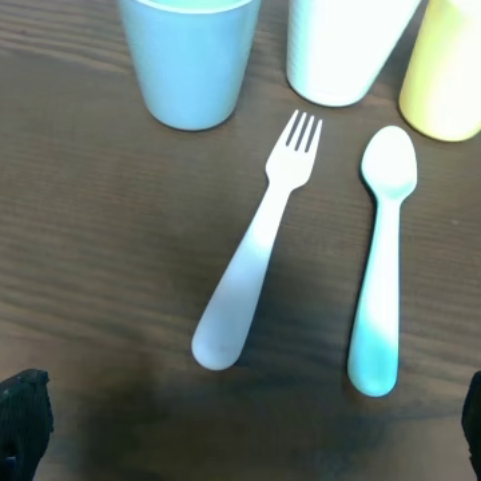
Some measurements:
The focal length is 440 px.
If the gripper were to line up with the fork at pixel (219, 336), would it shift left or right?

left

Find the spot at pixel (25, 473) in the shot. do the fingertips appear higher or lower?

higher

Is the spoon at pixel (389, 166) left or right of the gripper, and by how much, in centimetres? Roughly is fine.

8 centimetres right

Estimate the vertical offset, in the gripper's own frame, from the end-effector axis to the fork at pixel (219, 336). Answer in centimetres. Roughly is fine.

5 centimetres down

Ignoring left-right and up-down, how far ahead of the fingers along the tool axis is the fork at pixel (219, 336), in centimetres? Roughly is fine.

8 centimetres

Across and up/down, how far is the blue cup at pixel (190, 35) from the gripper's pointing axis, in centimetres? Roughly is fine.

3 centimetres left and 7 centimetres up

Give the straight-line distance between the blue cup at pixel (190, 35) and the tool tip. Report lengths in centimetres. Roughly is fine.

17 centimetres

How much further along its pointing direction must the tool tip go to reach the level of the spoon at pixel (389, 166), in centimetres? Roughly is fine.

18 centimetres

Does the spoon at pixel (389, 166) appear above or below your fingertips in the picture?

above

